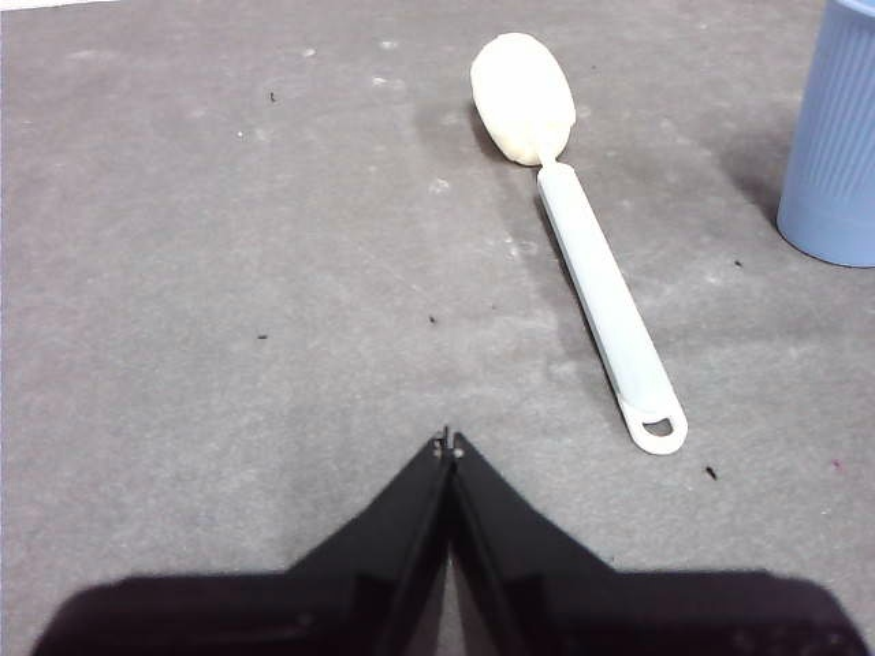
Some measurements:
[INFO] the cup brush handle @ <639, 379> span across: 1.9 centimeters
[INFO] range the blue ribbed cup @ <827, 198> to the cup brush handle @ <639, 379>: 13.0 centimeters
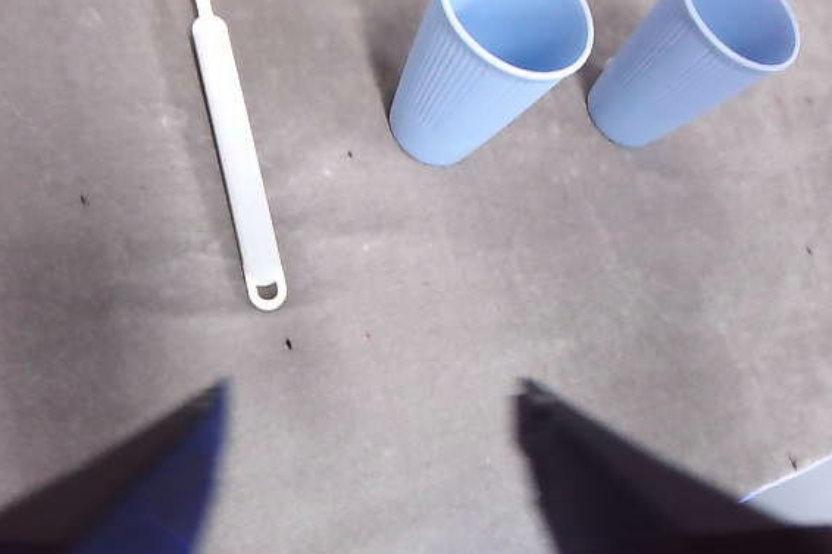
[INFO] range the blue ribbed cup @ <506, 25> to the cup brush handle @ <265, 281>: 19.4 centimeters
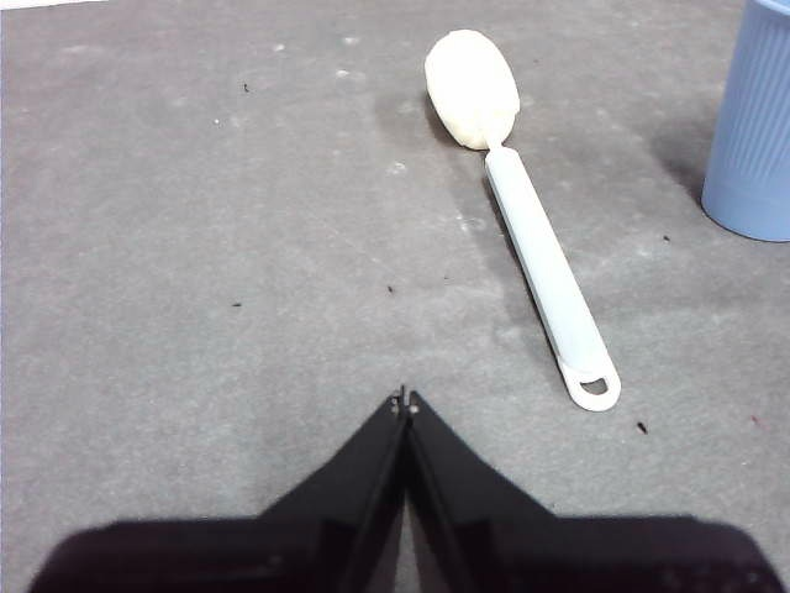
[INFO] range the blue ribbed cup @ <747, 179> to the cup brush handle @ <577, 342>: 13.0 centimeters
